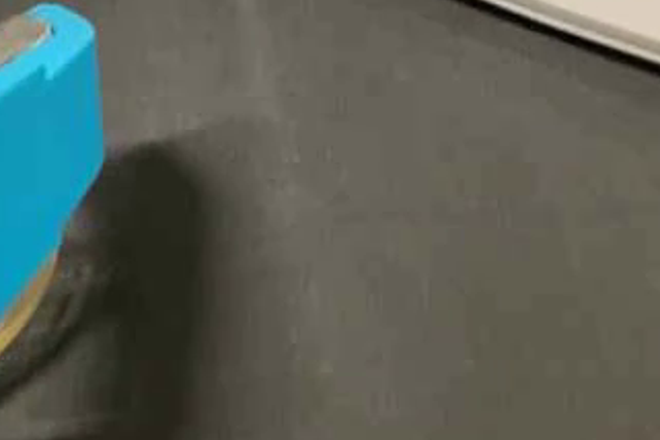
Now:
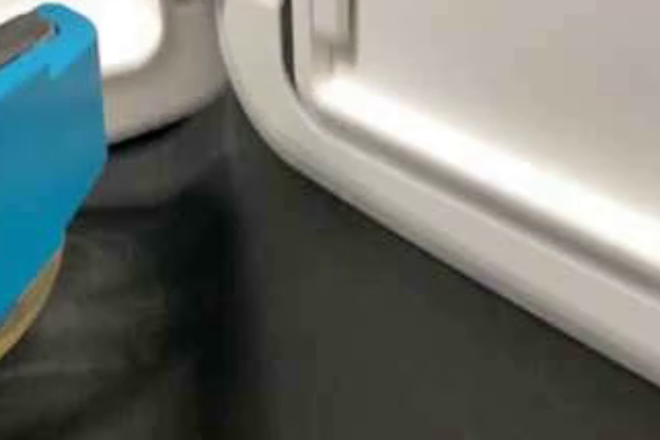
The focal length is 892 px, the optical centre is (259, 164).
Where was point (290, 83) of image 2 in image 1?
out of view
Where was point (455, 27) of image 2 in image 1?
out of view
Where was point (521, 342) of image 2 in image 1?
[445, 3]
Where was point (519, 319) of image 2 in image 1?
out of view
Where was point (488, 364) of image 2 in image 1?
[418, 16]
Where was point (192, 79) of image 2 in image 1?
out of view
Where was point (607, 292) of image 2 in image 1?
out of view
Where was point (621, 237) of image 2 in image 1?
out of view
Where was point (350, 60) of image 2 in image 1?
out of view
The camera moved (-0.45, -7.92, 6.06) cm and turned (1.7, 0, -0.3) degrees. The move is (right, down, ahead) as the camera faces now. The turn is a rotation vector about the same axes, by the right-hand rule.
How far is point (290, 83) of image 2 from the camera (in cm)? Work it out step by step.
Same point in image 1: out of view, so can't triangulate
Depth ≈ 23.1 cm
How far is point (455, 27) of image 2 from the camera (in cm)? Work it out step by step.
Same point in image 1: out of view, so can't triangulate
Depth ≈ 18.9 cm
